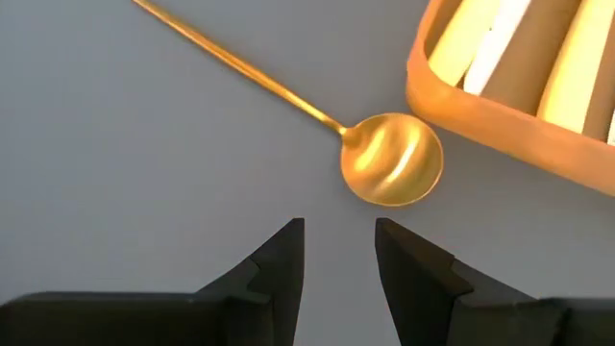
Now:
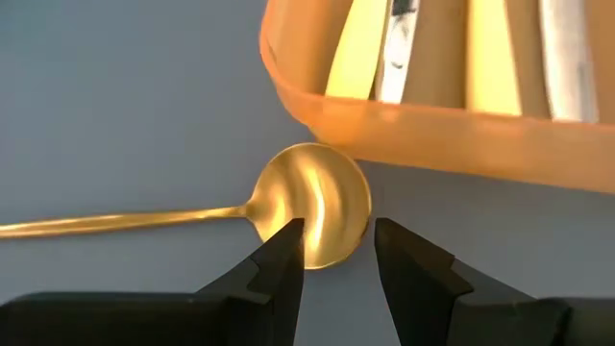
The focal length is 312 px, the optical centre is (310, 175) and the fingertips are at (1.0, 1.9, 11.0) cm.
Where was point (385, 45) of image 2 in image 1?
[484, 38]
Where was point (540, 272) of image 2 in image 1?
[545, 252]
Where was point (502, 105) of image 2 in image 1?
[567, 120]
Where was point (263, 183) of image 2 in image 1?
[369, 123]
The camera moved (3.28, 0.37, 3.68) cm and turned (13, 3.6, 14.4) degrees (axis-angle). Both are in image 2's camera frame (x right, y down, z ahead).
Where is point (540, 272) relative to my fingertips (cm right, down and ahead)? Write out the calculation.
In image 1: (545, 252)
Lens distortion: small, but the point shifts too little to triangulate reliably
Depth ≈ 13.7 cm
Right of the camera = (x - centre x) · depth / focal length = (540 - 310) · 13.7 / 312 = 10.1 cm
Down from the camera = (y - centre y) · depth / focal length = (272 - 175) · 13.7 / 312 = 4.3 cm
Offset = (right, down, depth) - fingertips = (10.1, 4.3, 13.7) - (1.0, 1.9, 11.0) = (9.1, 2.4, 2.7) cm
Between the fingers? no
